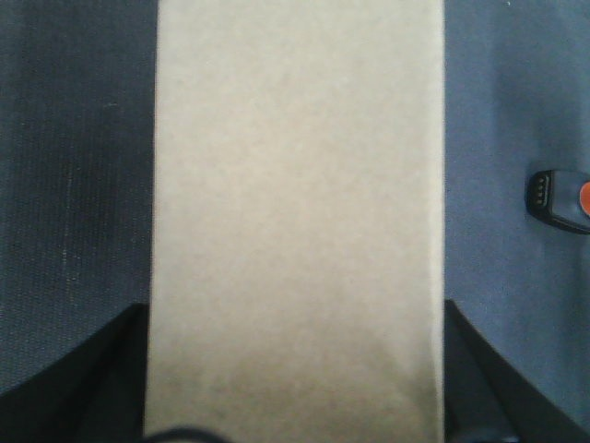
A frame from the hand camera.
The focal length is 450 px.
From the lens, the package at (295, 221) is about 8 cm away.
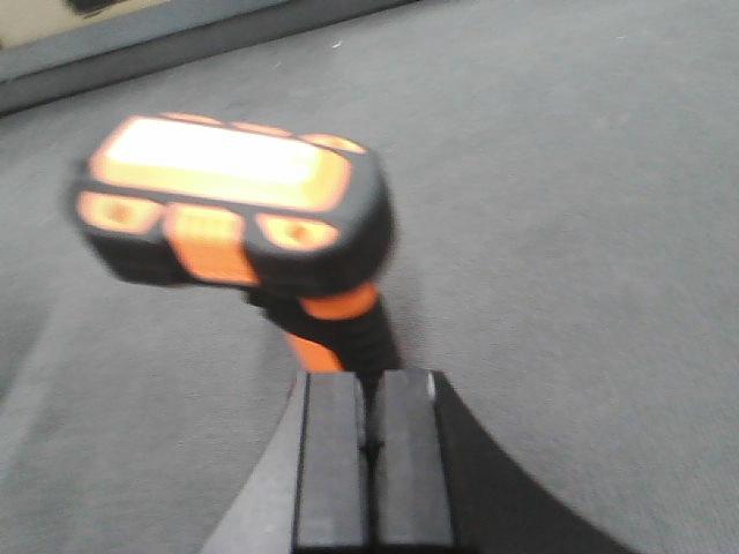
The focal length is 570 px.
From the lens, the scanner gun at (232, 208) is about 18 cm away.
